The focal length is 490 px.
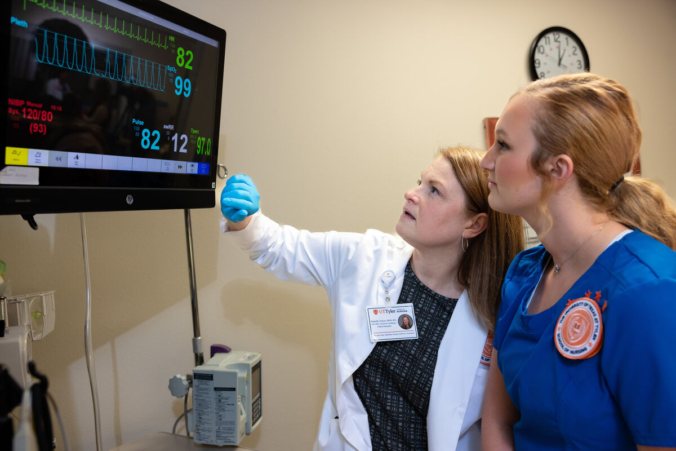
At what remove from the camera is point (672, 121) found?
257 cm

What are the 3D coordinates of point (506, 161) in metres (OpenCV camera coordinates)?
(0.35, -0.13, 1.04)

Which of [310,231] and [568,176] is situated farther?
[310,231]

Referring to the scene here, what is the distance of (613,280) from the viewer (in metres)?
0.90

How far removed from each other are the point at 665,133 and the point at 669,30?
20.8 inches

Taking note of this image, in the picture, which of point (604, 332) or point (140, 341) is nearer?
point (604, 332)

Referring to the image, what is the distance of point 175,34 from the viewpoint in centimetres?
122

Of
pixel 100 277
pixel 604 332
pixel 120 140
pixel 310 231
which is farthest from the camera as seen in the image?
pixel 310 231

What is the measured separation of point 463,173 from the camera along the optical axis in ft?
4.63

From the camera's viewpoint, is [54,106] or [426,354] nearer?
[54,106]

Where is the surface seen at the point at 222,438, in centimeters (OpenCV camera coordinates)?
(-33, 61, 143)

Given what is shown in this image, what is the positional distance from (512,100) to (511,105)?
0.07 feet

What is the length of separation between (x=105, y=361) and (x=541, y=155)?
1463mm

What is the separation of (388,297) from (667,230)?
0.71m

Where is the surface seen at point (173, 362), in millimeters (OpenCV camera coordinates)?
(-578, 483, 1743)

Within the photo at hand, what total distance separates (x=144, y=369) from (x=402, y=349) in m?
0.91

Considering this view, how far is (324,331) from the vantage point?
1981 millimetres

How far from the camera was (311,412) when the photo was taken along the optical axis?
6.41 ft

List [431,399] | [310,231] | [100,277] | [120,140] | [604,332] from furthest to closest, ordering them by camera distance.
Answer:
[310,231] > [100,277] > [431,399] > [120,140] > [604,332]

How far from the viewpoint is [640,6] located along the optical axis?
2.46 metres

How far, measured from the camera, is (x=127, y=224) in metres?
1.65

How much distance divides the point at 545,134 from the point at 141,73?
35.3 inches

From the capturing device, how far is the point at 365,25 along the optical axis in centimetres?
196
